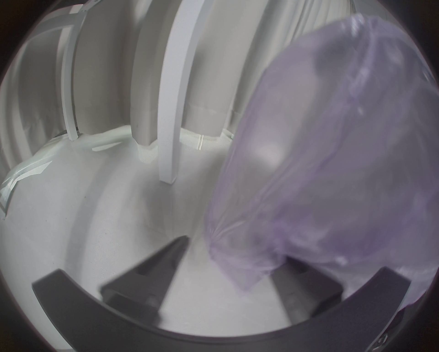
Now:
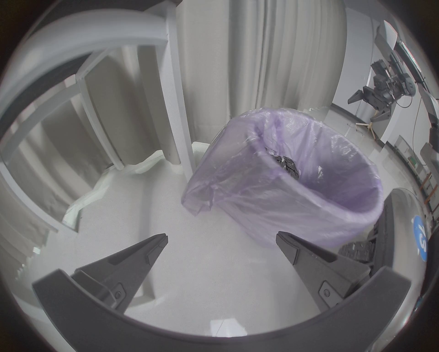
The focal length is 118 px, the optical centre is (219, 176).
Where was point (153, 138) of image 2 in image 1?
[126, 105]
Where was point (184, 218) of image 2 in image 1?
[130, 239]
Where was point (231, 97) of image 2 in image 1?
[240, 85]
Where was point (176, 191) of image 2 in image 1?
[131, 185]
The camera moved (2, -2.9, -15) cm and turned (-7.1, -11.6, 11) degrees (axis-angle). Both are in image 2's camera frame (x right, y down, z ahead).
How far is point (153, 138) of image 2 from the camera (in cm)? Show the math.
Same point in image 1: (126, 105)
Lens distortion: too large to triangulate
Depth by eye ~ 41.6 cm
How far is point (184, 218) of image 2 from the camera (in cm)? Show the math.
Same point in image 1: (130, 239)
Lens distortion: too large to triangulate
Depth by eye ~ 30.6 cm
